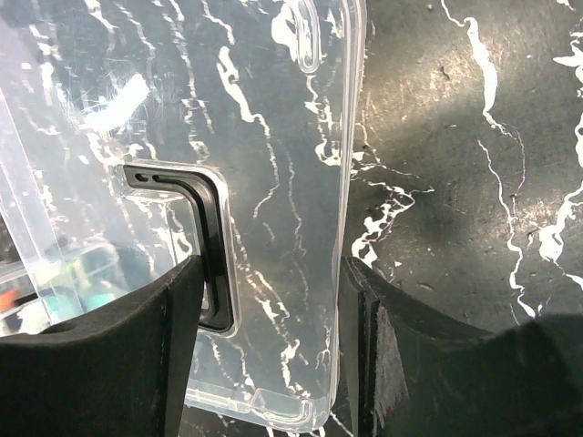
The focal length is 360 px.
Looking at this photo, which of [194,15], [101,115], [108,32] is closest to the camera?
[194,15]

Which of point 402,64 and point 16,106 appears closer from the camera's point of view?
point 402,64

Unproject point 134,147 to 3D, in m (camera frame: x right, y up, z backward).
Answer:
(-0.129, 0.060, -0.291)

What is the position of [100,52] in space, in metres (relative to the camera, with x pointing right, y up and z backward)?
(-0.151, 0.134, -0.279)

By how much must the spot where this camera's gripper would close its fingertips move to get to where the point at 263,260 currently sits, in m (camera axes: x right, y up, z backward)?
(-0.014, -0.013, -0.124)

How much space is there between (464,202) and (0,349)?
0.709 feet

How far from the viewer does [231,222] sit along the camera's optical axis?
27.3 cm

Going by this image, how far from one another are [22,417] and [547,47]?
23.5 cm

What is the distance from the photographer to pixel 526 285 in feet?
0.68

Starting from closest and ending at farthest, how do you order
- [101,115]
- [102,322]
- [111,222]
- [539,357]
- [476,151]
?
[539,357], [102,322], [476,151], [101,115], [111,222]

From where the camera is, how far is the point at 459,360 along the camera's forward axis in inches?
1.88

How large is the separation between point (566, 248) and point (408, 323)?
174 millimetres

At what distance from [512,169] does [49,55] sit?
36.1 cm

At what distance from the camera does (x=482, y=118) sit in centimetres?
19.4

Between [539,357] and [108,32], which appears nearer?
[539,357]

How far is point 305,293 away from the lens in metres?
0.27

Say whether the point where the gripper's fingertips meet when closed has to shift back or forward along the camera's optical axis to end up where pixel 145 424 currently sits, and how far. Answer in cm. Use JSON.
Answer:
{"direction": "back", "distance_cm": 6.9}

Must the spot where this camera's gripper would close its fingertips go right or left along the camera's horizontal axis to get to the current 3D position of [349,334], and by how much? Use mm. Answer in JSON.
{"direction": "right", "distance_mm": 28}

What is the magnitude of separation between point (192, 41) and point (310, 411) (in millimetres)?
301

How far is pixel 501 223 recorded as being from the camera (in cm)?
20.4

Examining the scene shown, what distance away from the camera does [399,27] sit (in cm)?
19.7

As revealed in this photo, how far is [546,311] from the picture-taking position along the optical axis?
0.683 ft

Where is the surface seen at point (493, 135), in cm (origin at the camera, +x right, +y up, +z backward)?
(11.0, 4.7, -19.4)

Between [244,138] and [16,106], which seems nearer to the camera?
[244,138]

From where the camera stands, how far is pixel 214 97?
25.2cm

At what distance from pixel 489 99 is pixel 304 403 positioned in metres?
0.26

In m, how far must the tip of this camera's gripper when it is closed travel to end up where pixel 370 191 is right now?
0.10
